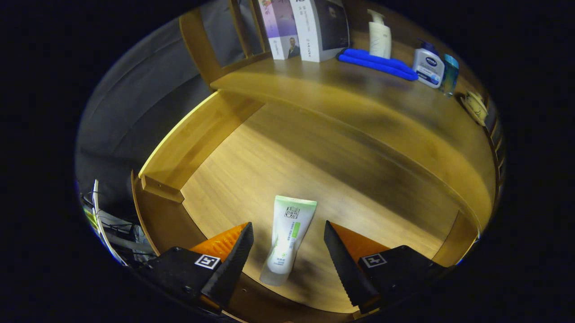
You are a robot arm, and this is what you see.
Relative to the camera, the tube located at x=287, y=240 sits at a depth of 16 centimetres.
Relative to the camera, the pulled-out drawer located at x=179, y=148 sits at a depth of 20 centimetres.
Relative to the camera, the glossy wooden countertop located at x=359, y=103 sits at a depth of 11 centimetres.
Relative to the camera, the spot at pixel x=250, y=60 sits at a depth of 20 centimetres.
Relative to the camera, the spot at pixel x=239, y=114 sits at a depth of 26 centimetres.
